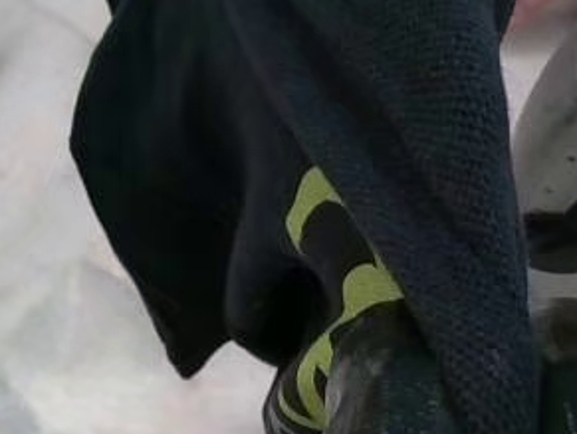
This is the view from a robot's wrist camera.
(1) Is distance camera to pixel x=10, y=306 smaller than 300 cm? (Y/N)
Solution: Y
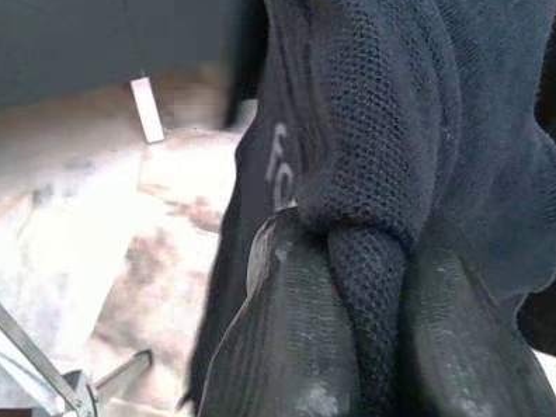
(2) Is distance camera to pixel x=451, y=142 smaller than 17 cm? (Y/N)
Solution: Y
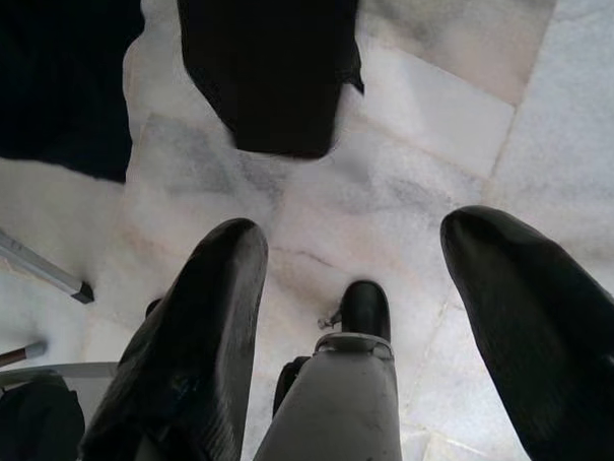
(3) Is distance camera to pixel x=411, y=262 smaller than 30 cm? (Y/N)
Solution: N
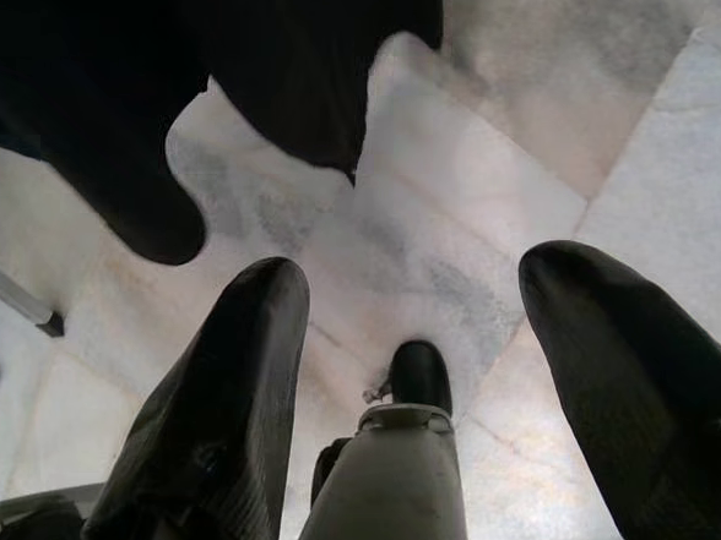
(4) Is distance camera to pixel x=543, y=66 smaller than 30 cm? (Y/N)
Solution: N
